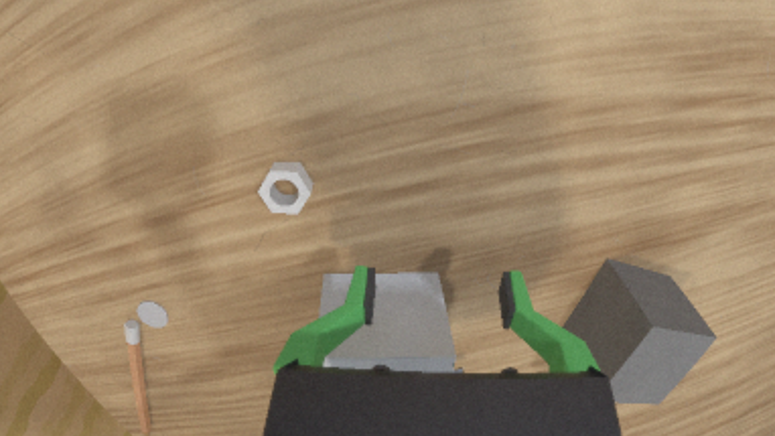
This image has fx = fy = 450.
Could you work out how far sideways the hand needs to shift to line up with the cube seen at <396, 325>? Measure in millimeters. Answer in JSON. Positive means right.
=> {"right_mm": -15}
Must the jaws be moved left so they line up with the nut seen at <287, 199>? Answer in JSON.
=> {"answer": true}
i need the depth for the block seen at <640, 331>
Measure in millimeters. Answer in JSON.
=> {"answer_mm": 182}
